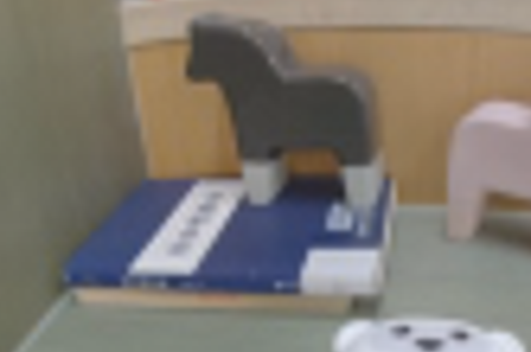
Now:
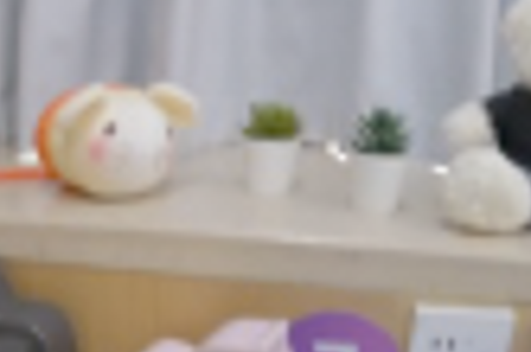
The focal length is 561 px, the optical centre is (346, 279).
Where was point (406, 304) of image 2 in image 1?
out of view
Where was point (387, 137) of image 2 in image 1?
out of view
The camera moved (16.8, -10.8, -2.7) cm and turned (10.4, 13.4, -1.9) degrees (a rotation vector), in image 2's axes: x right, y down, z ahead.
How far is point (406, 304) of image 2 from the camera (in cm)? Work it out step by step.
Match in image 1: out of view, so can't triangulate
Depth by eye ≈ 47.0 cm
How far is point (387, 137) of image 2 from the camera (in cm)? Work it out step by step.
Match in image 1: out of view, so can't triangulate
Depth by eye ≈ 50.8 cm
